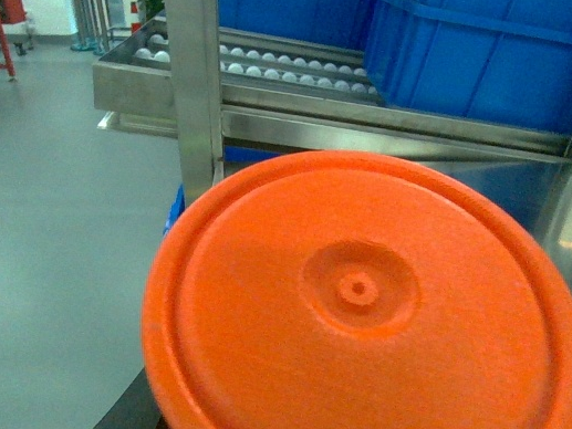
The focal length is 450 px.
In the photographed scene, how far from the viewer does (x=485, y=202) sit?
0.250ft

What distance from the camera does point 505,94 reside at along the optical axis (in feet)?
2.469

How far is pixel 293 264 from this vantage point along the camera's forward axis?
70mm

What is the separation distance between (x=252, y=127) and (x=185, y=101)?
0.105 metres

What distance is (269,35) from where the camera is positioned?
1.118 meters

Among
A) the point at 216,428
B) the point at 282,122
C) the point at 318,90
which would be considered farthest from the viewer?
the point at 318,90

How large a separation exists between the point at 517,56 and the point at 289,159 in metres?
0.780

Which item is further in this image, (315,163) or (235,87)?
(235,87)

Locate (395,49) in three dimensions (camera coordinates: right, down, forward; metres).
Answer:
(0.187, -0.286, 0.779)

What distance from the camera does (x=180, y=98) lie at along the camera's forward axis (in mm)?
624

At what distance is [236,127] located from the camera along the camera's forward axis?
66.4cm

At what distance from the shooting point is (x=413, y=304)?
69 mm

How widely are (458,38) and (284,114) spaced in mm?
299

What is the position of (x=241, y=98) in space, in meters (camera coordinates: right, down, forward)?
(-0.069, -0.179, 0.690)

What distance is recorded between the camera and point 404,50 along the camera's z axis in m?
0.734

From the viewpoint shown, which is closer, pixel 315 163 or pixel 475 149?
pixel 315 163

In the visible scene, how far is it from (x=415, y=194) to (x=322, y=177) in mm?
15

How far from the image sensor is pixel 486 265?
0.069 metres

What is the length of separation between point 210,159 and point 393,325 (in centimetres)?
63.1

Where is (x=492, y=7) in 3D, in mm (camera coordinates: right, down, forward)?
(311, -314, 686)

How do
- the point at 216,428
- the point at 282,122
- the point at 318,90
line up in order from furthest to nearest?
the point at 318,90
the point at 282,122
the point at 216,428

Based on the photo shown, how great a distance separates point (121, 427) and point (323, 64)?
3.597 feet

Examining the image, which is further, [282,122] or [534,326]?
[282,122]
